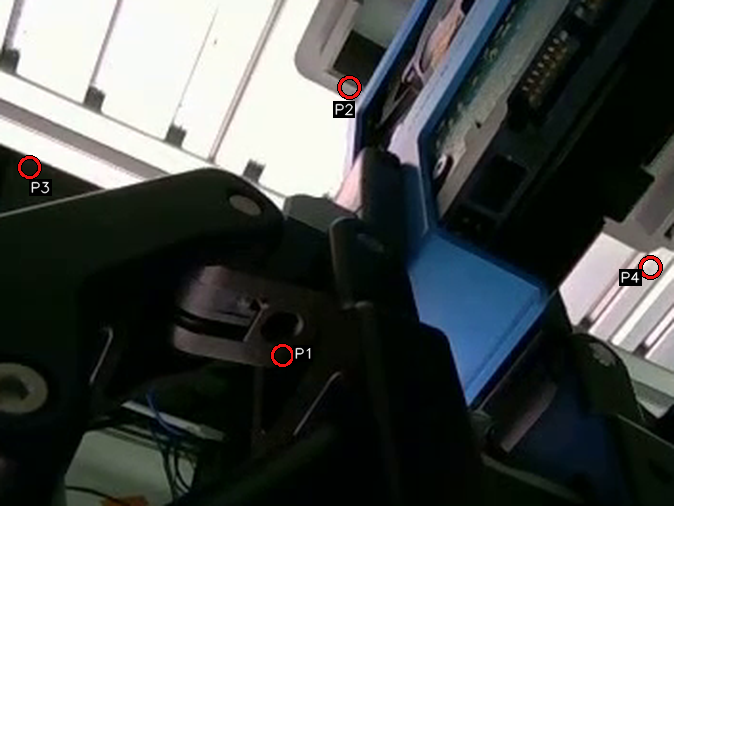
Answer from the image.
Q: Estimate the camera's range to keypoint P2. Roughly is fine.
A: 13 inches
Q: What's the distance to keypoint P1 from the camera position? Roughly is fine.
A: 4 inches
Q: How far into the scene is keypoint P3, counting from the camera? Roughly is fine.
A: 50 inches
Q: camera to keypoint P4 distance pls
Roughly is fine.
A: 15 inches
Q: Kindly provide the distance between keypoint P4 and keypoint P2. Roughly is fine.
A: 7 inches
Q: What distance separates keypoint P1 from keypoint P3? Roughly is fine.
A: 50 inches
